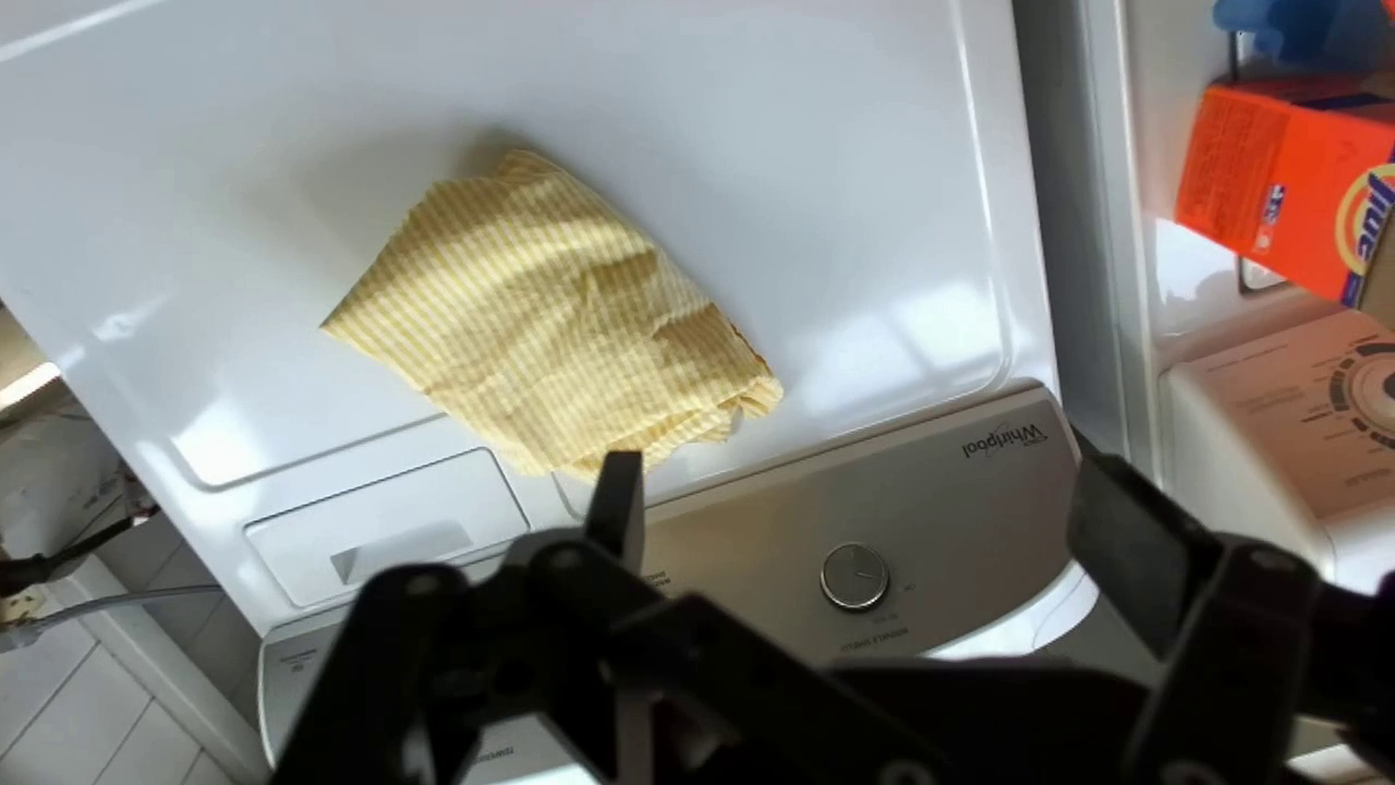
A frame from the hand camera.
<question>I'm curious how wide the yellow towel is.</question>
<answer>9.2 in</answer>
